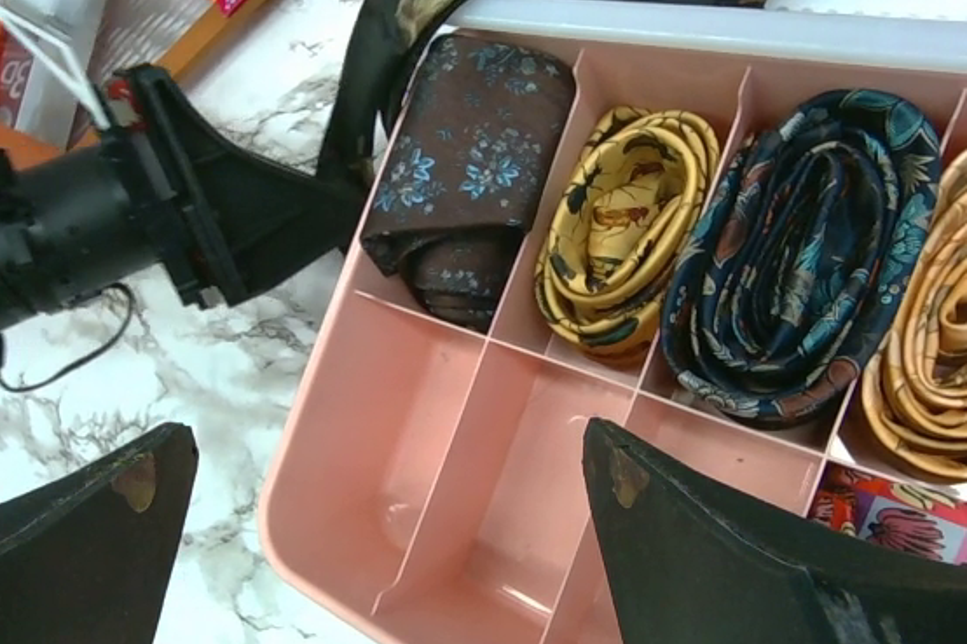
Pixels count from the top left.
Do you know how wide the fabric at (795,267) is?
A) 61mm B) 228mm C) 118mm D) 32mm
A
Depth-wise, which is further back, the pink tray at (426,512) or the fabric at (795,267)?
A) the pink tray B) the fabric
A
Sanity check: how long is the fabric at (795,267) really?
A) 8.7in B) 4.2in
B
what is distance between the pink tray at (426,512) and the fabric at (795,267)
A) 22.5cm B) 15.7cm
B
